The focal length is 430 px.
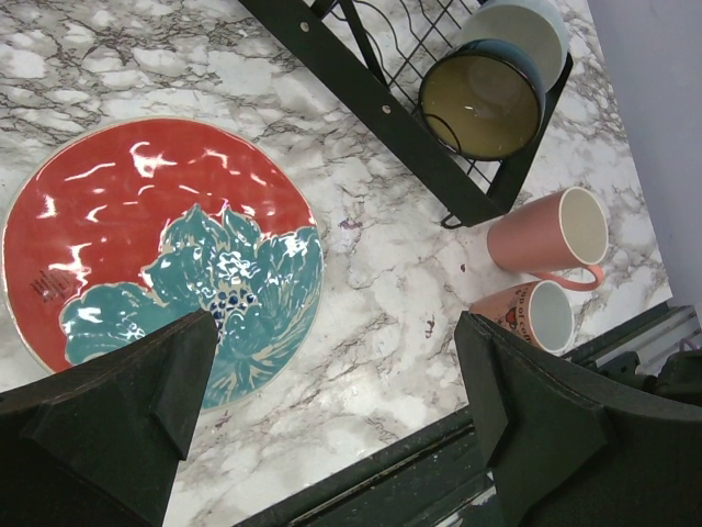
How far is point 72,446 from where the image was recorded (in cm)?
7.7

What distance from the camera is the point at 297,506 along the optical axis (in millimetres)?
349

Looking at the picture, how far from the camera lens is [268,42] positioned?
0.400m

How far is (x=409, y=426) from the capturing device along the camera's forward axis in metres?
0.411

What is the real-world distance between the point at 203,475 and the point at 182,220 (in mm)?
191

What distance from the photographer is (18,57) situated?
297 mm

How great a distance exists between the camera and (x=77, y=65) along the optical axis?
0.315m

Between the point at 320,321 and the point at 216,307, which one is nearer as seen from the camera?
the point at 216,307

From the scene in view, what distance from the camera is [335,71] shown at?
37.6 cm

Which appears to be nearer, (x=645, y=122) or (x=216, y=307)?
(x=216, y=307)

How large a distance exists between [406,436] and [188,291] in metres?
0.244

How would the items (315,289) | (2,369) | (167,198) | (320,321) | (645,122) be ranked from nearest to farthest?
(2,369) → (167,198) → (315,289) → (320,321) → (645,122)

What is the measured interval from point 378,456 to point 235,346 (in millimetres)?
173

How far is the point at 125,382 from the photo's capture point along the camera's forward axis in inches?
3.69

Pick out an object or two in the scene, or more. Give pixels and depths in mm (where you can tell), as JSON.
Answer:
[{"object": "mugs", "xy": [532, 317]}, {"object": "red-and-teal plate", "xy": [153, 243], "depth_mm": 312}, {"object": "white bowl", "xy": [532, 27], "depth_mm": 426}, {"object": "dark cream-lined bowl", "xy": [482, 101], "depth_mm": 446}]

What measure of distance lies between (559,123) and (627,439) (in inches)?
26.19

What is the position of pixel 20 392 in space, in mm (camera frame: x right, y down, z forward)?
(-63, 23, 80)

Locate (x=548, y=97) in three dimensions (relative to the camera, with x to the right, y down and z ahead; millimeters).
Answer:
(230, -203, 504)
